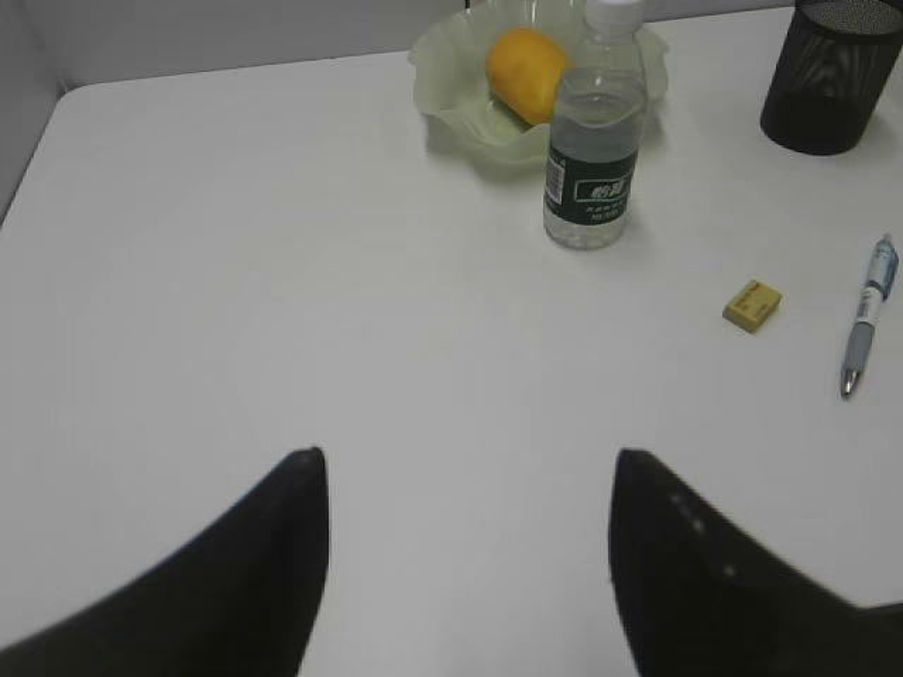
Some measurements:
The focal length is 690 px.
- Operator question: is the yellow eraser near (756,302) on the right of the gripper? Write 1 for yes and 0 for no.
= 1
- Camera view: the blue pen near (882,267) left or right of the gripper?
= right
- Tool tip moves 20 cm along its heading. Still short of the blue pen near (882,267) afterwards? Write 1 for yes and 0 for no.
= 1
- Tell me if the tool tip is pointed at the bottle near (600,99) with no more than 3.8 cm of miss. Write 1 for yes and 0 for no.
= 0
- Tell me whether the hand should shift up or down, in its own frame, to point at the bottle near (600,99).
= up
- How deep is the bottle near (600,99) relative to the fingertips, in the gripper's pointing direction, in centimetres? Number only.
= 33.4
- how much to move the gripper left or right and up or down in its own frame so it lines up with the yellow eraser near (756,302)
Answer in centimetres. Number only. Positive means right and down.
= [18.8, 7.6]
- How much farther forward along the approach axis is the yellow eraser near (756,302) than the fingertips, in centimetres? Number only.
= 31.8
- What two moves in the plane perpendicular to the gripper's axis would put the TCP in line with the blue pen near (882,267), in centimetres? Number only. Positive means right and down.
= [27.7, 6.0]
